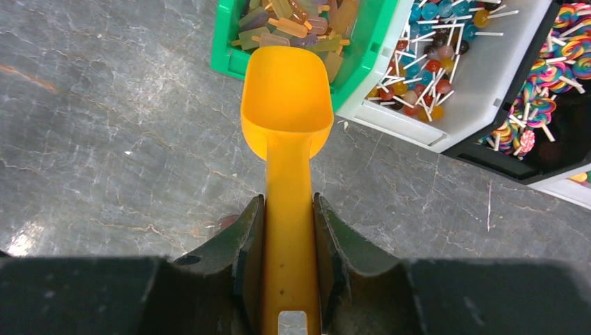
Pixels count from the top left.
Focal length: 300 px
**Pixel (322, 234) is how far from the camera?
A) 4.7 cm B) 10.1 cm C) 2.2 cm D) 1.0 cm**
B

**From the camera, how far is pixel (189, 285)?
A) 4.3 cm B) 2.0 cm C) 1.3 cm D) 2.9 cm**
A

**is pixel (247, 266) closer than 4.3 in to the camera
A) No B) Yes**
B

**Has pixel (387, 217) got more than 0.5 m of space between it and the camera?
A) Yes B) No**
B

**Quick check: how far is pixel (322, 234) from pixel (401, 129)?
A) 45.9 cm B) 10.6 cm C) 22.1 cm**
C

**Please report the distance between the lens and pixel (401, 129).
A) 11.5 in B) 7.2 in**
A

